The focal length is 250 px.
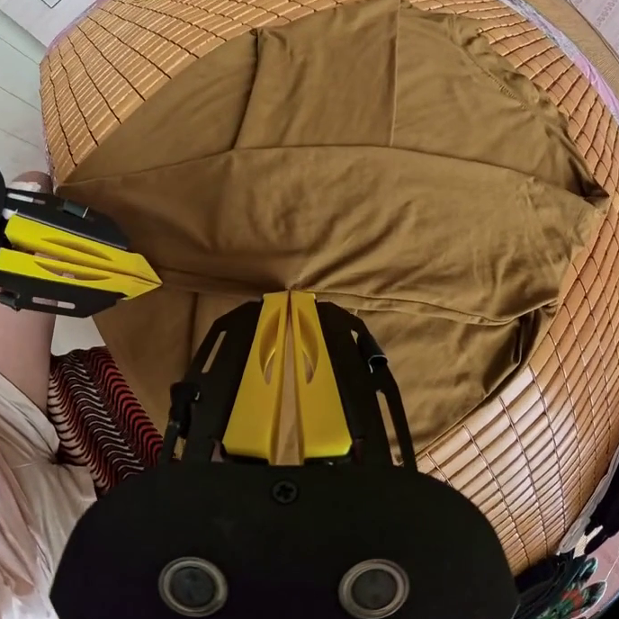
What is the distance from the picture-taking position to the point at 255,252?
19.2 centimetres

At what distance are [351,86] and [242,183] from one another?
14.5 cm

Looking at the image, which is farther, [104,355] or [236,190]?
[104,355]

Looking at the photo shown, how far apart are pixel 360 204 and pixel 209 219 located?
4.93 inches

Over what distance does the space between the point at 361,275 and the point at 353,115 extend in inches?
5.74

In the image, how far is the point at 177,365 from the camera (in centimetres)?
20.4

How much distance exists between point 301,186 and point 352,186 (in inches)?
1.59

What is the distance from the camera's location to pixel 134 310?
0.202 m

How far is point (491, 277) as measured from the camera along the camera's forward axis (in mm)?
185

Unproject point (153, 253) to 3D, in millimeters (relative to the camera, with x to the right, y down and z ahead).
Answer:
(-140, -50, 196)

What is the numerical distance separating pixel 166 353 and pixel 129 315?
5.5 cm

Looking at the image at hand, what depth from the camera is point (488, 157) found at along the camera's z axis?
18.3 cm

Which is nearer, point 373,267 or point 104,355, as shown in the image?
point 373,267

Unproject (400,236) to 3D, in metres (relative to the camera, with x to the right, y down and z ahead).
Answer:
(0.072, -0.056, 0.186)

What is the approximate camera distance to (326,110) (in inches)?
7.22

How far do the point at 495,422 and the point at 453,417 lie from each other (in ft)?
0.180

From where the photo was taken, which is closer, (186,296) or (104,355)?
(186,296)

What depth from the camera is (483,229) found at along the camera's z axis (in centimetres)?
18.5

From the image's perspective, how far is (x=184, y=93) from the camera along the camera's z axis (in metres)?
0.186

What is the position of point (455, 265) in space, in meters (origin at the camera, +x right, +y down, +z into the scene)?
(0.120, -0.034, 0.186)

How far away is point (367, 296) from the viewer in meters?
0.189
